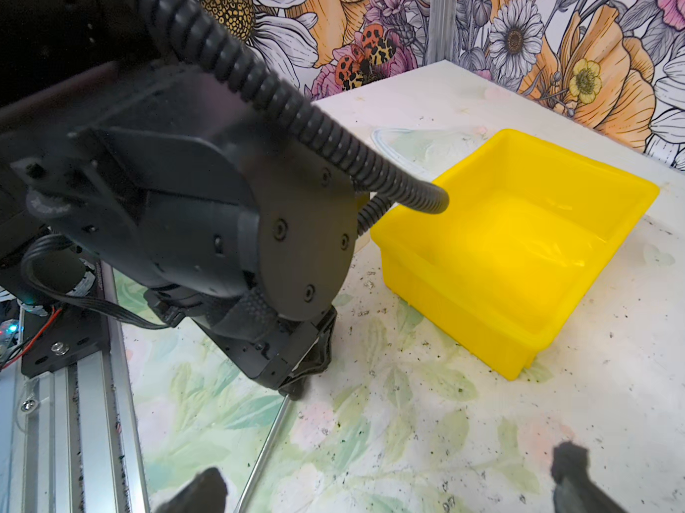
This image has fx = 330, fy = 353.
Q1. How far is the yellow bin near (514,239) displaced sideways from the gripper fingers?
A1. It comes to 6 in to the right.

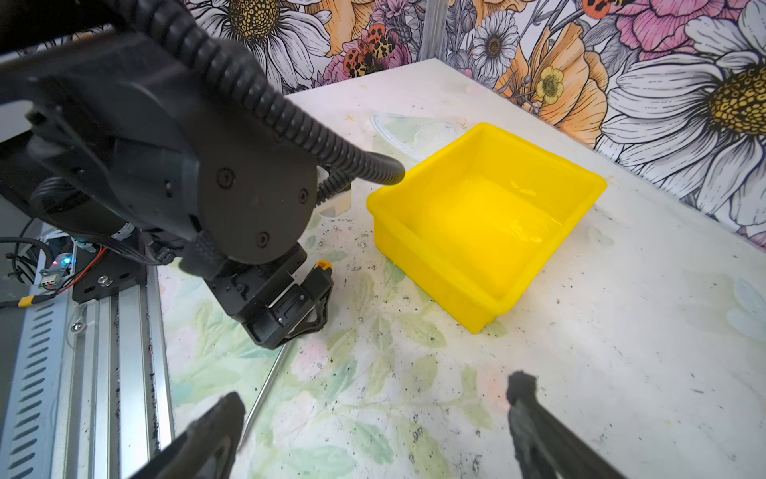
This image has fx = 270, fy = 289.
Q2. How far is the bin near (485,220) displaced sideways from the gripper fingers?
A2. It comes to 6 in to the right.

